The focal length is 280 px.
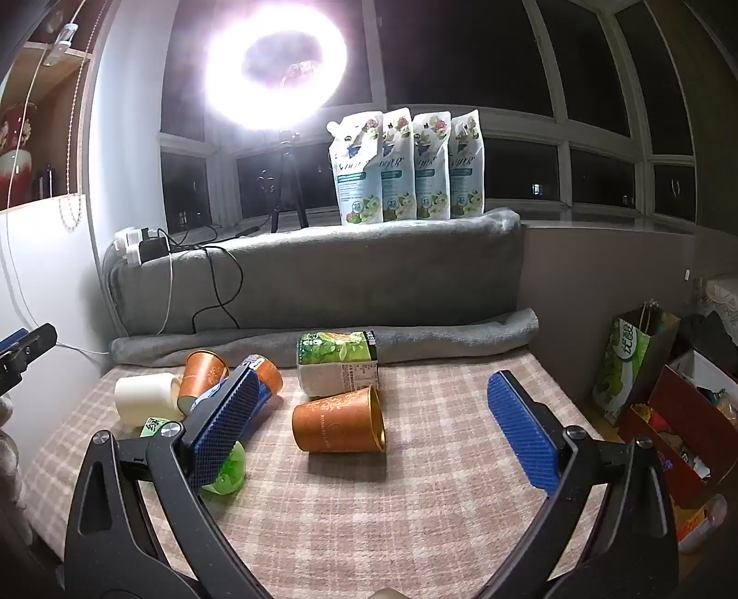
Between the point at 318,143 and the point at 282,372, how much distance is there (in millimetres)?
1005

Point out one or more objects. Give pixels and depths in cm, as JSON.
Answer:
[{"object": "green-labelled bottle", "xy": [338, 363], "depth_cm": 32.8}, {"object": "rolled grey blanket", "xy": [415, 341], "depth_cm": 40.6}]

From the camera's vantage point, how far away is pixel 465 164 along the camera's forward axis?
49.7cm

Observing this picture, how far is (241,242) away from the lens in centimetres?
43.9

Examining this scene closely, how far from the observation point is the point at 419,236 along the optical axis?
41.6cm

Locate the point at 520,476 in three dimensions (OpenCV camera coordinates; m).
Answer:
(0.143, 0.177, 0.201)

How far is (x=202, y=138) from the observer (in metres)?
0.948

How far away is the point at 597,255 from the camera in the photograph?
417 millimetres

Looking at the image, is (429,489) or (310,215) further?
(310,215)

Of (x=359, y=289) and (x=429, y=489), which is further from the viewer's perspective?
(x=359, y=289)

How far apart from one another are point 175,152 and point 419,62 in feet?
3.503

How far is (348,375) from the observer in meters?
0.329

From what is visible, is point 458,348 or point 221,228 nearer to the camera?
point 458,348

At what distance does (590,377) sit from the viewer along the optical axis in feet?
1.677

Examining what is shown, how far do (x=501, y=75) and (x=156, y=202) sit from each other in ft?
4.902

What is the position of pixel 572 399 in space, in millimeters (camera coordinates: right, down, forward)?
(498, 267, 535)

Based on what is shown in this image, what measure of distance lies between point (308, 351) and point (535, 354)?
431 millimetres

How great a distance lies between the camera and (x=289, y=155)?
0.477 m
